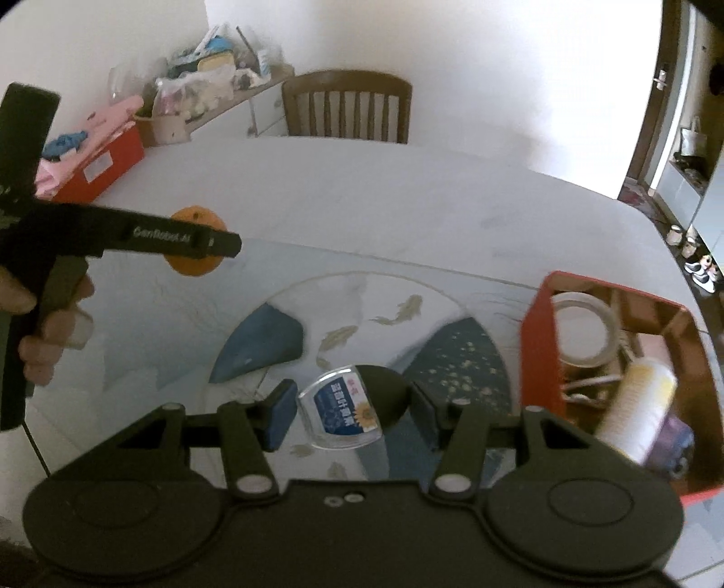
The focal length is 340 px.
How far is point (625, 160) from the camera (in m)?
0.841
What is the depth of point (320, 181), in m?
0.451
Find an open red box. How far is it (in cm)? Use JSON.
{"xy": [534, 344], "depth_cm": 23.1}
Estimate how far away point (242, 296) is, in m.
0.317
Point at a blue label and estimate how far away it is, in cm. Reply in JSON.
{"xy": [346, 415], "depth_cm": 13.3}
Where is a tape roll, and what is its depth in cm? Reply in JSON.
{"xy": [582, 335], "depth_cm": 22.3}
